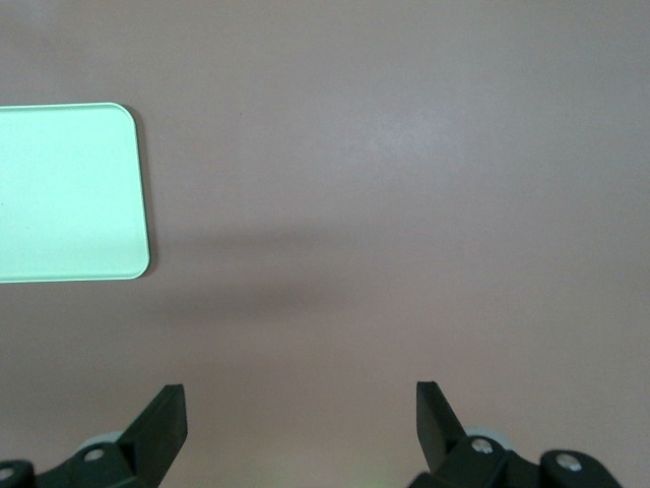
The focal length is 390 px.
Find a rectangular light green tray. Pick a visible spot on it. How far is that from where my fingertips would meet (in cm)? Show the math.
Where the fingertips would meet: at (301, 388), depth ~ 16.4 cm
Rectangular light green tray: at (73, 224), depth ~ 60.8 cm
Forward = object depth - fingertip depth = 60.8 - 16.4 = 44.4 cm
Right of the fingertips ~ -38.5 cm
Down from the fingertips ~ -9.3 cm
Straight-line distance = sqrt(forward**2 + right**2 + down**2) = sqrt(44.4**2 + (-38.5)**2 + (-9.3)**2) = 59.5 cm
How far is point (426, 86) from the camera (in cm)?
56.5
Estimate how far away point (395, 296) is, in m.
0.621
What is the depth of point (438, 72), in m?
0.562
